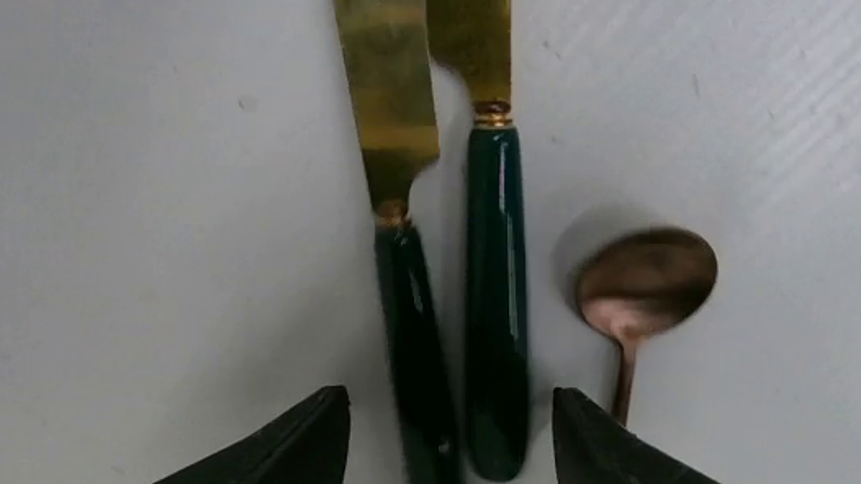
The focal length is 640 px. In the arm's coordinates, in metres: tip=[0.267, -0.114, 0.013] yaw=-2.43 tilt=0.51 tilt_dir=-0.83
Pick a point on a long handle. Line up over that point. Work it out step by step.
Long handle: at (428, 437)
Where the gripper would land: (446, 400)
Offset right in the image ≈ -0.004 m
Offset up in the image ≈ -0.007 m
Image right, in the arm's axes = (cos(yaw), sin(yaw)) = (cos(-2.43), sin(-2.43)) = (-0.757, -0.653)
Image up, in the arm's axes = (-sin(yaw), cos(yaw)) = (0.653, -0.757)
Move = offset right × image right + offset up × image up = -0.004 × (-0.757, -0.653) + (-0.007) × (0.653, -0.757) = (-0.002, 0.008) m
Goal = tip + move = (0.267, -0.114) + (-0.002, 0.008) = (0.265, -0.106) m
Distance to move = √((-0.002)² + 0.008²) = 0.008 m
Lined up before the move (within 0.02 m)? 0.008 < 0.02, so yes
